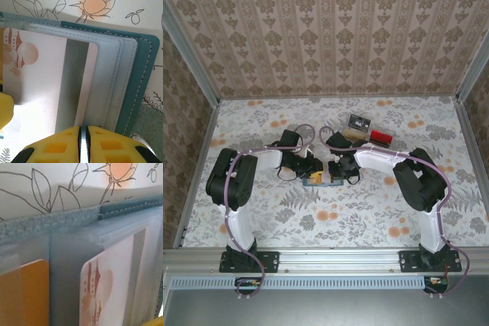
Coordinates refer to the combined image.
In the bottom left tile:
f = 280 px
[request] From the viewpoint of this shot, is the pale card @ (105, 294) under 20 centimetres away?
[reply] yes
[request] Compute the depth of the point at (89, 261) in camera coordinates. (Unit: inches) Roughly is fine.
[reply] 3
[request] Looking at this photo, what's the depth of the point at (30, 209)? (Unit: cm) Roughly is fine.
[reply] 8
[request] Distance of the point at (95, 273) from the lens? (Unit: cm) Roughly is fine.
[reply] 8
